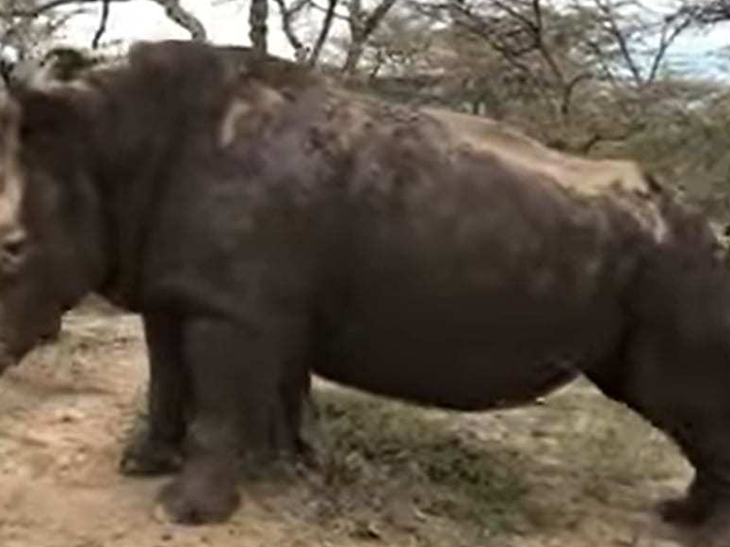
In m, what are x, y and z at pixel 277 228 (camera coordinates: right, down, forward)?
(-0.29, -0.15, 5.85)

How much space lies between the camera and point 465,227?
20.2ft

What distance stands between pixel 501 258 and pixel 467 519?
3.21 ft

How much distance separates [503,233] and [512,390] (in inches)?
23.6

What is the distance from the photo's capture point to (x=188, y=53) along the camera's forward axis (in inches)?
241

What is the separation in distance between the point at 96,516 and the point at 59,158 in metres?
1.20

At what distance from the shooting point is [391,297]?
609cm

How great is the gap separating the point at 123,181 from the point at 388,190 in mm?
915

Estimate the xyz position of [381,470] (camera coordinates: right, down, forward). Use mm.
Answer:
(62, 761, 6817)

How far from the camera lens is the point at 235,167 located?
5.90m

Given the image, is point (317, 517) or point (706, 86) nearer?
point (317, 517)

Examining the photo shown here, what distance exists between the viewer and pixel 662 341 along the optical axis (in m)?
6.39

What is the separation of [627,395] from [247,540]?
1.66 m

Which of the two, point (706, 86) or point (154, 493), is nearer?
point (154, 493)

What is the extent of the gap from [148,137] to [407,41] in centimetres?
1328

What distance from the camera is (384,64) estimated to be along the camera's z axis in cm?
1861

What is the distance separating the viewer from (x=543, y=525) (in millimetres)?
6551

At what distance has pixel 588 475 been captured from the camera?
748cm

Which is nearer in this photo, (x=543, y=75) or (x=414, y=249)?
(x=414, y=249)

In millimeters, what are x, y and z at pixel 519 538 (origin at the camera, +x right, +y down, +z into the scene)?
(551, 948, 6319)

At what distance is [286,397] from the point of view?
642 cm
